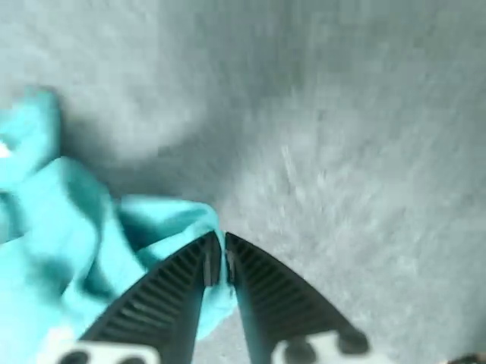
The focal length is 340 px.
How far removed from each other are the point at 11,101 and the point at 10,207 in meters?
0.054

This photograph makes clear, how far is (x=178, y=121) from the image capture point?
0.172 metres

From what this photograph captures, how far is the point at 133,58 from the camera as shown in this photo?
160 millimetres

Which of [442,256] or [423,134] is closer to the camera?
[423,134]

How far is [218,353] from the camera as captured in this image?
23.4 centimetres

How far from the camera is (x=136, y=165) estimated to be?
183mm

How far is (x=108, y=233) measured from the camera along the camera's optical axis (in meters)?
0.179

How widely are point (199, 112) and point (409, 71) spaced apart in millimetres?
100

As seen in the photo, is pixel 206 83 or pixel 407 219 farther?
pixel 407 219

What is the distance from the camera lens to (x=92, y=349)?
0.076 m

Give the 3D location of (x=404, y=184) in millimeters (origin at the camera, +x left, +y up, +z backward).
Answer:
(-86, -1, -181)

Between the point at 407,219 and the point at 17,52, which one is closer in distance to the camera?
the point at 17,52

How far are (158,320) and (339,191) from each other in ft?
0.412

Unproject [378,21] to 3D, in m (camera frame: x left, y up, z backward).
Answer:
(-0.060, 0.070, -0.151)

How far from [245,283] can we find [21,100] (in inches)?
5.83

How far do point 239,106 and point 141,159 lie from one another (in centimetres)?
5.9

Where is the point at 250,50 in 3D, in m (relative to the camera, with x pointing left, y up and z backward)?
(-0.004, 0.060, -0.156)

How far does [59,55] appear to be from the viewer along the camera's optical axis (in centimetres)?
16.1

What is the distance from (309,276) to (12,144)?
0.176 meters

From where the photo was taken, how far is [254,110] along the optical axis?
0.168 m

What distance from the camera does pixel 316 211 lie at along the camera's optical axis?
0.189m
